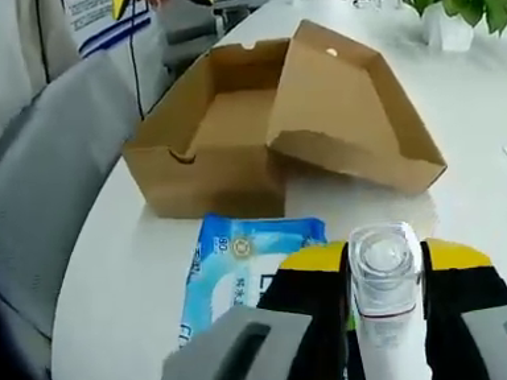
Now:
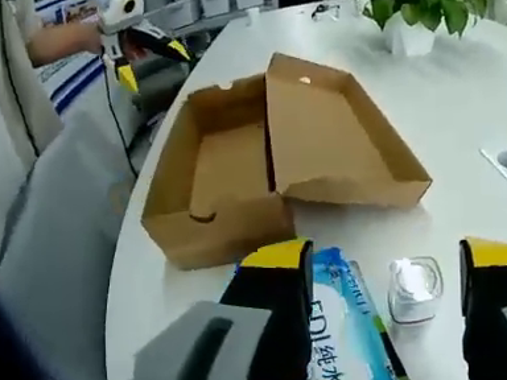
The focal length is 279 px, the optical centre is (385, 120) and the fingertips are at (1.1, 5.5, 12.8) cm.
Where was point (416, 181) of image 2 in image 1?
[426, 162]
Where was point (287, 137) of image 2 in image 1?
[296, 98]
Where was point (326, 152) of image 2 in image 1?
[335, 118]
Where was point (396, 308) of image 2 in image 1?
[362, 294]
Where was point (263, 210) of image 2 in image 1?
[247, 161]
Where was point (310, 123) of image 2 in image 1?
[325, 88]
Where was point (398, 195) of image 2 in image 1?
[404, 176]
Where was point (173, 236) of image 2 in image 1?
[152, 174]
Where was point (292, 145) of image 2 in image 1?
[300, 106]
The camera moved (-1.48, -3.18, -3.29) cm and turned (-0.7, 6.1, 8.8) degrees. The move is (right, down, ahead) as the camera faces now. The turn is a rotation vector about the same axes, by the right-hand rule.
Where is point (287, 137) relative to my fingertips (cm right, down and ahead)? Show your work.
Same point in image 1: (296, 98)
Lens distortion: small
With the camera's turn undone = (296, 98) rotated by (0.7, -6.1, -8.8) degrees = (259, 110)
Shift in x = 259 - 287 = -28 px
Pixels from centre = 259 - 385 = -126 px
Depth = (focal length * move right - pixels from centre * move ahead) / shift = (279 * (-1.48) - (-126) * (-3.29)) / (-28) = (-412.92 - 414.54) / (-28) = -827.46 / (-28) = 29.6 cm
Right of the camera ~ -10.9 cm
Down from the camera ~ 1.9 cm
From the fingertips = (right, down, depth) - fingertips = (-10.9, 1.9, 29.6) - (1.1, 5.5, 12.8) = (-12.0, -3.6, 16.8) cm
Would closing now pinch that exact spot? no
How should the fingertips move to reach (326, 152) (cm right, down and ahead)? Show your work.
Same point in image 1: (335, 118)
Lens distortion: small
With the camera's turn undone = (335, 118) rotated by (0.7, -6.1, -8.8) degrees = (304, 125)
Shift in y = 125 - 152 = -27 px
Pixels from centre = 125 - 120 = 5 px
Depth = (focal length * move down - pixels from centre * move ahead) / shift = (279 * (-3.18) - 5 * (-3.29)) / (-27) = (-887.22 - (-16.45)) / (-27) = -870.77 / (-27) = 32.3 cm
Right of the camera ~ -7.0 cm
Down from the camera ~ 3.8 cm
From the fingertips = (right, down, depth) - fingertips = (-7.0, 3.8, 32.3) - (1.1, 5.5, 12.8) = (-8.1, -1.7, 19.5) cm
Would closing now pinch that exact spot? no
